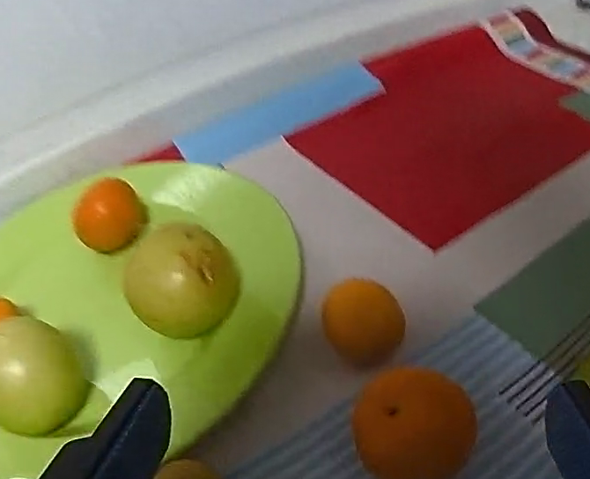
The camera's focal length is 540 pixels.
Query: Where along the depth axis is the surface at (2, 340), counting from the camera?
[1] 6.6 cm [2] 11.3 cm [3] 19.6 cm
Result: 3
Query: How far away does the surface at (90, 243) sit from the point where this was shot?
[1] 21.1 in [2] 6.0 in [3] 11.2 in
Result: 3
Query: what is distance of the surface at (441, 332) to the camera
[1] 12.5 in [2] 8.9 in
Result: 2
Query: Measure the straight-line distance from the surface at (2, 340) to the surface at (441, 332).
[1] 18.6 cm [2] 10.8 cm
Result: 1
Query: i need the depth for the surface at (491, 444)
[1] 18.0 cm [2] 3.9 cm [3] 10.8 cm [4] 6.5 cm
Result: 1
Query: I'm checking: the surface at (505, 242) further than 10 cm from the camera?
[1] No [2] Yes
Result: 2
